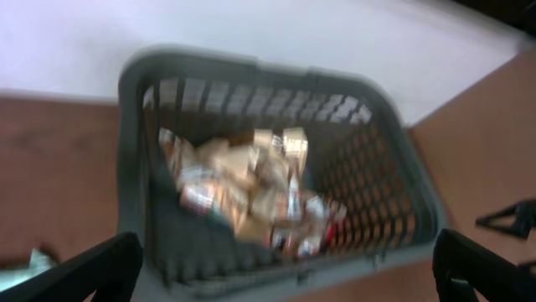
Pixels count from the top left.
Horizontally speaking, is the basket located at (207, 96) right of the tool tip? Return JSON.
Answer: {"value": false}
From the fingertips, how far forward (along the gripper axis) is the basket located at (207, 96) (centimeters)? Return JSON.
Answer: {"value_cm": 32.8}
